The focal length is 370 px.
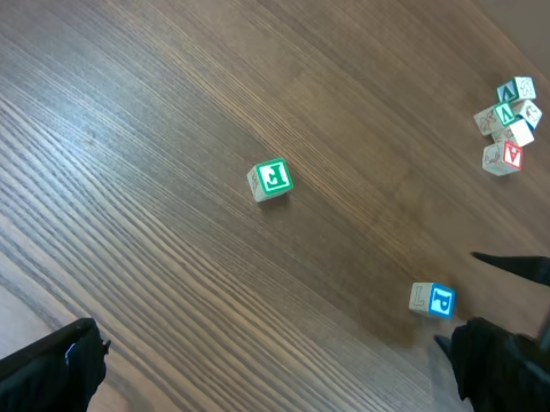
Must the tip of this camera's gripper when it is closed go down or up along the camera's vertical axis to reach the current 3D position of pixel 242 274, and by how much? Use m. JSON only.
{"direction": "down", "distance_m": 0.028}

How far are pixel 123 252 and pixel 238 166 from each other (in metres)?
0.128

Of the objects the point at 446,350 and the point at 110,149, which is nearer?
the point at 110,149

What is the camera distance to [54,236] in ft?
0.984

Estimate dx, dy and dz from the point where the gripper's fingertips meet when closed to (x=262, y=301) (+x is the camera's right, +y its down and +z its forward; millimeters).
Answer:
(-12, 53, 244)

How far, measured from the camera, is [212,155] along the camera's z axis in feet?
1.152

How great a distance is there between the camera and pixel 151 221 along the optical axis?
1.063 ft

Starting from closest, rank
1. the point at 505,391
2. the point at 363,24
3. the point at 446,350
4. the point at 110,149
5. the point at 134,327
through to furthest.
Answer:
1. the point at 505,391
2. the point at 134,327
3. the point at 110,149
4. the point at 446,350
5. the point at 363,24

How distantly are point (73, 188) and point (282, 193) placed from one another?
7.18 inches

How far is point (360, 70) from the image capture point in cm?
42.1

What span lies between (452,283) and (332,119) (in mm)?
223

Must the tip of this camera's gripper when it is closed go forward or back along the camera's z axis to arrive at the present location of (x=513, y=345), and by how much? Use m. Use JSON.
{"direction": "back", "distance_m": 0.021}

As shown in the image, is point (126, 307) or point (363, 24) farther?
point (363, 24)

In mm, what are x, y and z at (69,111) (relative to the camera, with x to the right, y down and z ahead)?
(-176, -81, 321)

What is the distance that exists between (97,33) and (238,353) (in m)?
0.314

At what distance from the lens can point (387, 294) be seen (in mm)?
379

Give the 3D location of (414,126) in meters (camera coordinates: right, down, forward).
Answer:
(0.162, -0.093, 0.429)

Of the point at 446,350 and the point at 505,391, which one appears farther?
the point at 446,350

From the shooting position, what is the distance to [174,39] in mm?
362

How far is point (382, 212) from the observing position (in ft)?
1.296

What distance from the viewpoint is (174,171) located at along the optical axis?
338mm

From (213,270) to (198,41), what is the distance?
224 millimetres

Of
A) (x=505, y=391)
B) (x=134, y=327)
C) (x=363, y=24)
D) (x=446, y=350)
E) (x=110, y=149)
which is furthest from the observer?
(x=363, y=24)

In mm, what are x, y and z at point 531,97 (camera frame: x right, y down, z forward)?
(325, -137, 460)

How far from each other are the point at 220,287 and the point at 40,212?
15.8 centimetres

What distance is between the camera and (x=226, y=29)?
1.247 ft

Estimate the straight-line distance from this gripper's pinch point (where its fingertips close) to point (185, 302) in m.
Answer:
0.243
